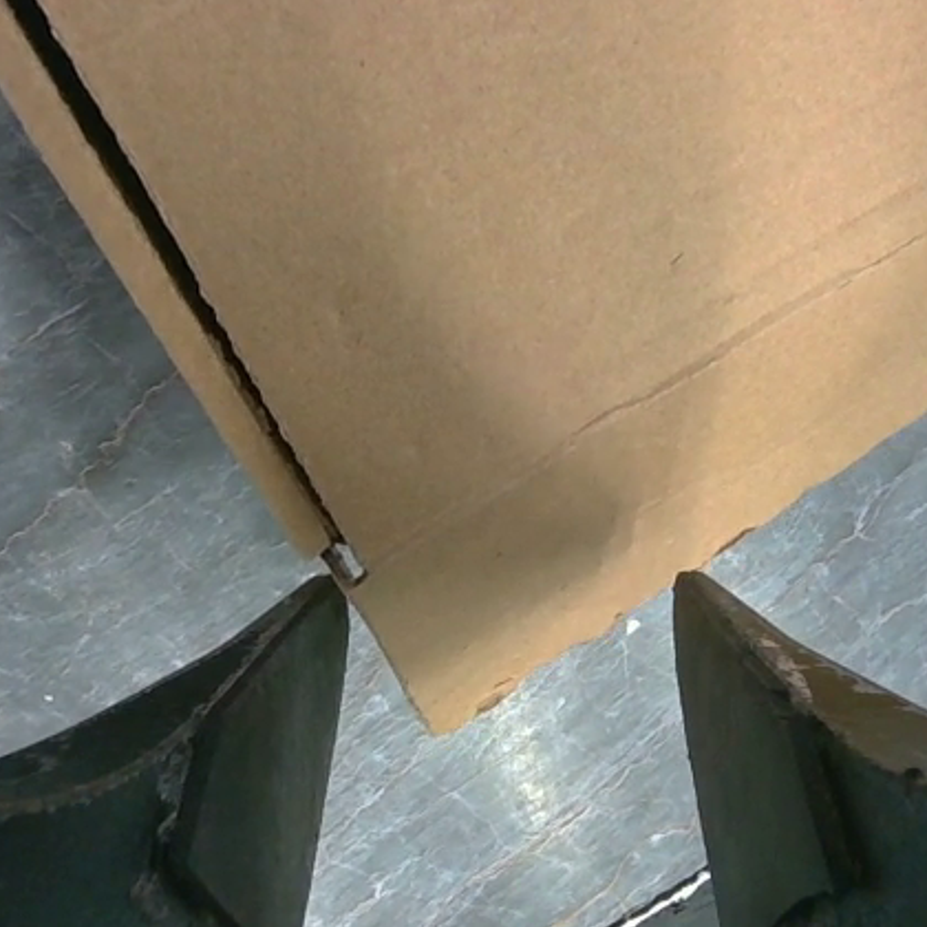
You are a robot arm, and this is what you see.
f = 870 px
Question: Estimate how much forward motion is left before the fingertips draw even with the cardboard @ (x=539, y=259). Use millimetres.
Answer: 17 millimetres

